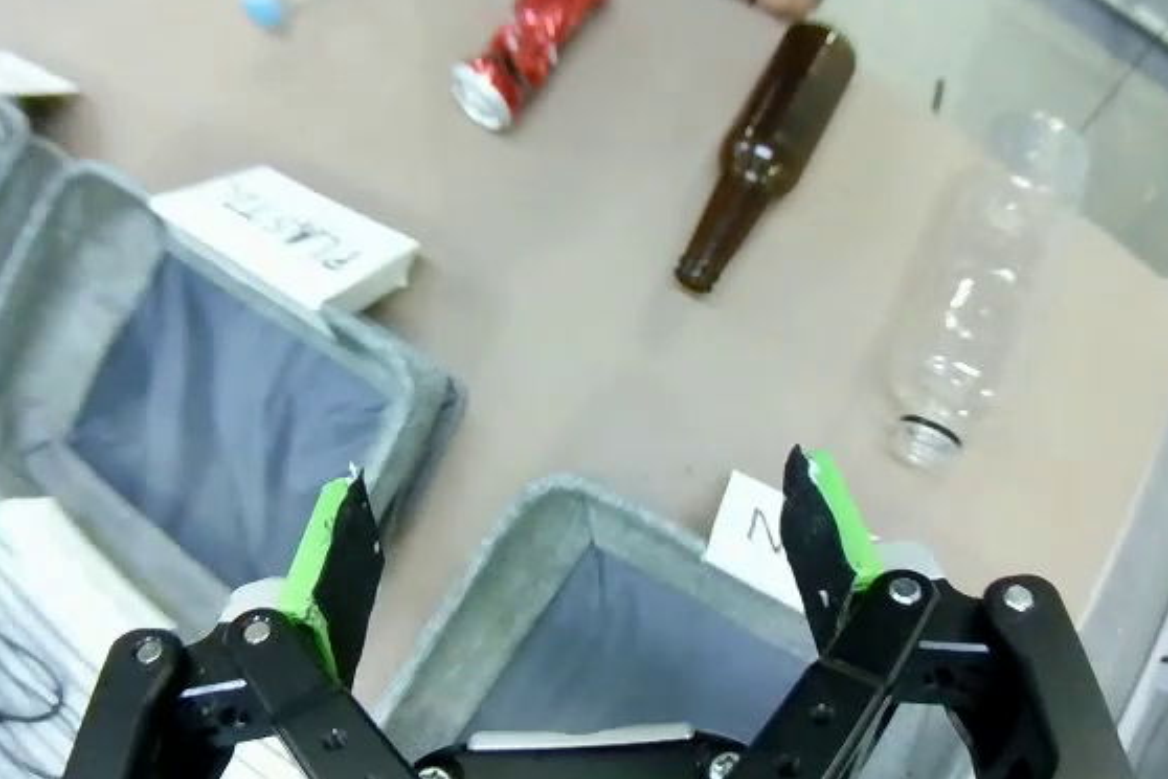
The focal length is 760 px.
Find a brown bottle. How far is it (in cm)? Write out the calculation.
Pixel: (769, 162)
Edges: (725, 140), (798, 180)
Span in pixels = √((798 - 725)² + (180 - 140)²) = 83 px
Actual span ≈ 5.0 cm
Depth = focal length × actual span / span in pixels = 760 × 5.0 / 83 = 45.8 cm
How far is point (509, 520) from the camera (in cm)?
34.8
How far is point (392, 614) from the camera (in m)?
0.432
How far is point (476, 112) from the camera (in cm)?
49.3
